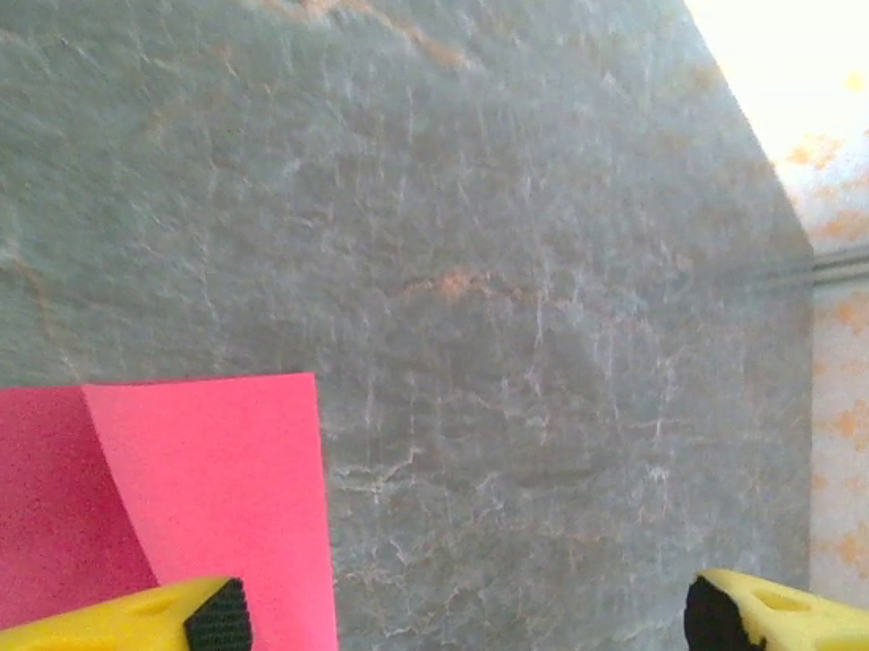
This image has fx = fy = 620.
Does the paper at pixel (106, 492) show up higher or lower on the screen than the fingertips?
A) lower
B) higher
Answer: B
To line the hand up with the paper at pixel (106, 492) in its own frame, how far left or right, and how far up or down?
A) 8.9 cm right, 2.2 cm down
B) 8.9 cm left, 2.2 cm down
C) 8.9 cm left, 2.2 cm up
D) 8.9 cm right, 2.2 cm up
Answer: B
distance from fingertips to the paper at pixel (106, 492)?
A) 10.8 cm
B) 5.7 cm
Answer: A
